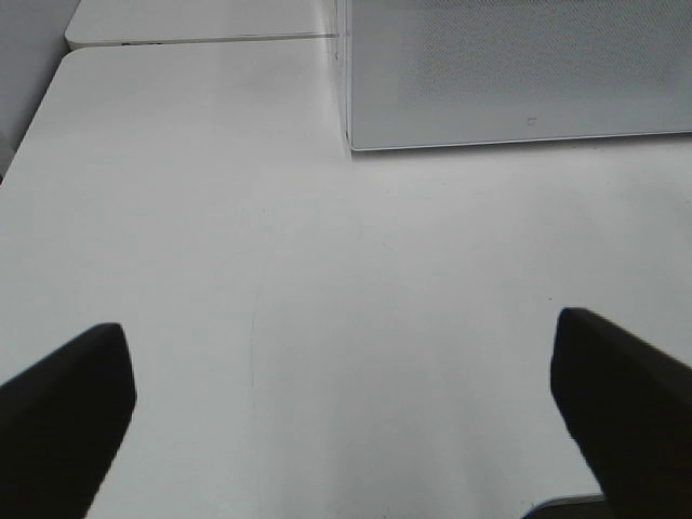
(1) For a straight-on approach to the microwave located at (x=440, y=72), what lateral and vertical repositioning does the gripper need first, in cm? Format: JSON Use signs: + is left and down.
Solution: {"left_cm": -9.0, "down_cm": -3.9}
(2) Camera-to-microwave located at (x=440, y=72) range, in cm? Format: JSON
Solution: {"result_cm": 46.9}
